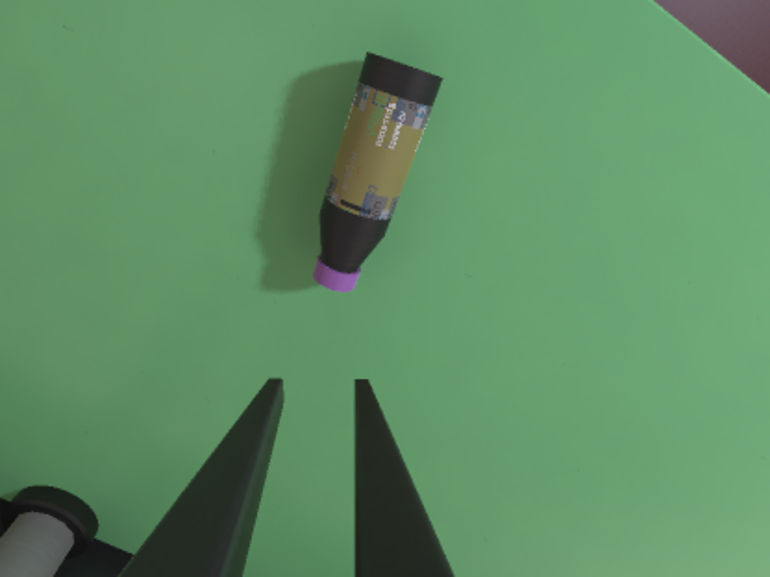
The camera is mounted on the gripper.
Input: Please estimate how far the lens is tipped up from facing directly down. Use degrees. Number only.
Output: 26
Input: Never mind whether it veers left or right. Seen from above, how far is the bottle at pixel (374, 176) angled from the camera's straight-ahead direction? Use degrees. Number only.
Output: 18
